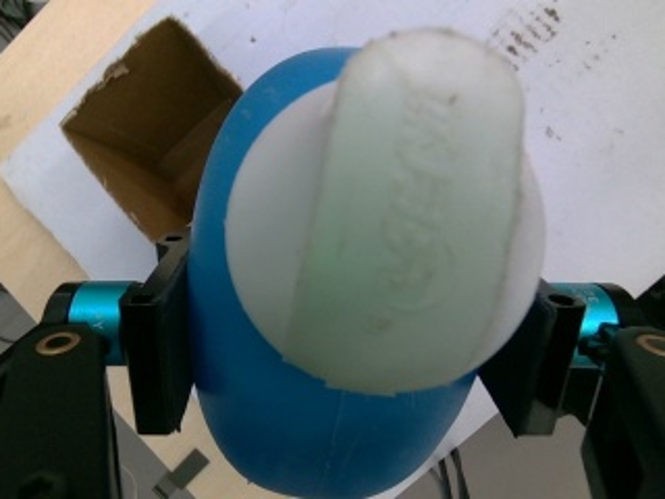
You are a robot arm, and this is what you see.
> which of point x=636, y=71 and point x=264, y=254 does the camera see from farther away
point x=636, y=71
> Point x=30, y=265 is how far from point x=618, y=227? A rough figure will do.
560 mm
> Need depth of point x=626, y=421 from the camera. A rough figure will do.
67 mm
